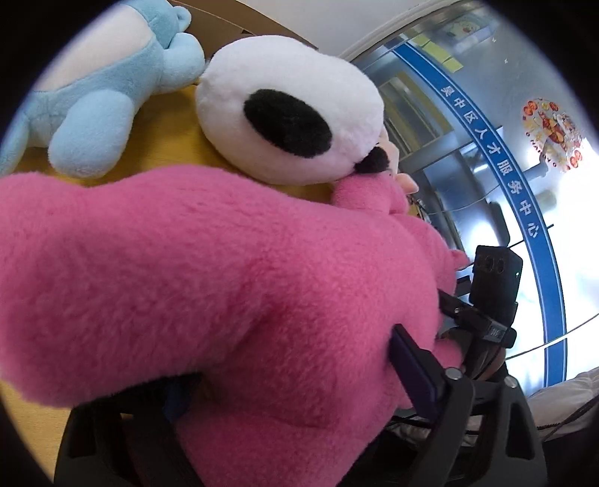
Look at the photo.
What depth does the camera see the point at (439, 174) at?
28.5 in.
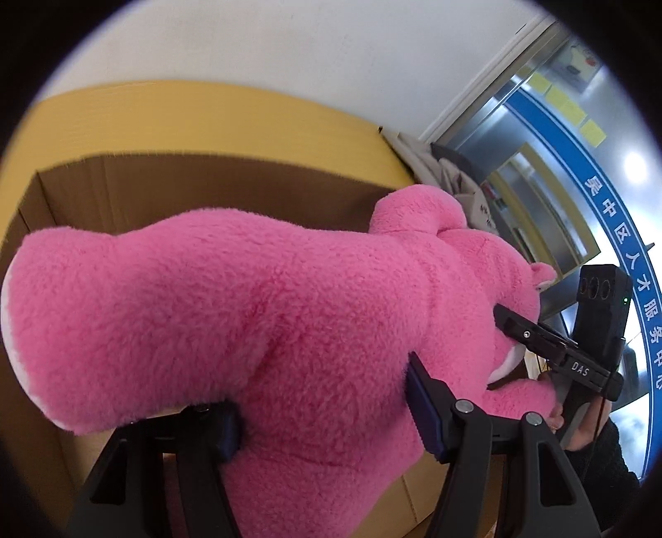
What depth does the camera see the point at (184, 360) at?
2.5 in.
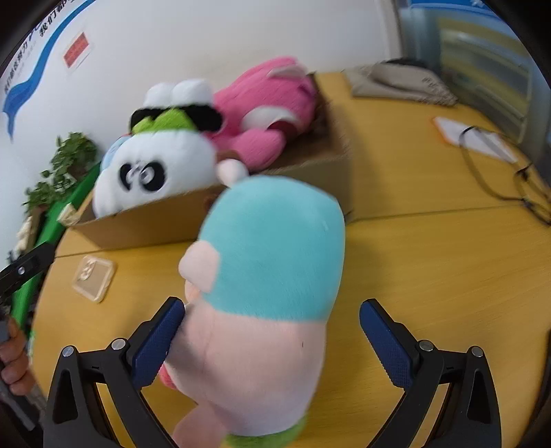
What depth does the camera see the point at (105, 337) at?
8.4 in.
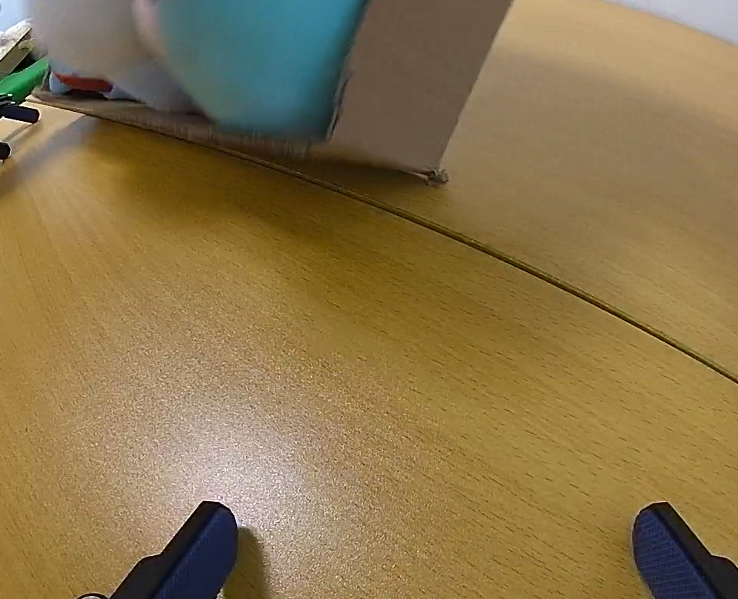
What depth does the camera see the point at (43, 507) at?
4.8 in.
